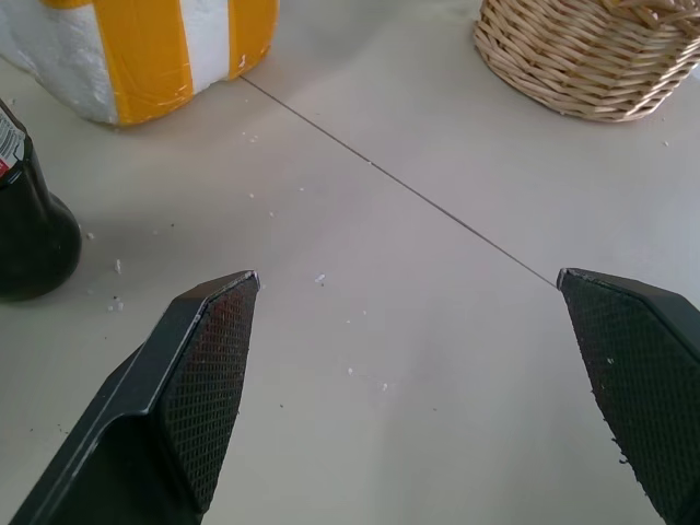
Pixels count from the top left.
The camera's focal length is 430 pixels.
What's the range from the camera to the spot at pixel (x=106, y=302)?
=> 22.3 centimeters.
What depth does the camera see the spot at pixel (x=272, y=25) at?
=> 31.9 centimeters.
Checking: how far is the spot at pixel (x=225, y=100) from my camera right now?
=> 32.5 centimeters.
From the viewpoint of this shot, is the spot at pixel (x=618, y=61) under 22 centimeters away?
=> No.
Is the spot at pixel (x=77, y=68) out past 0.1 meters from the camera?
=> Yes.
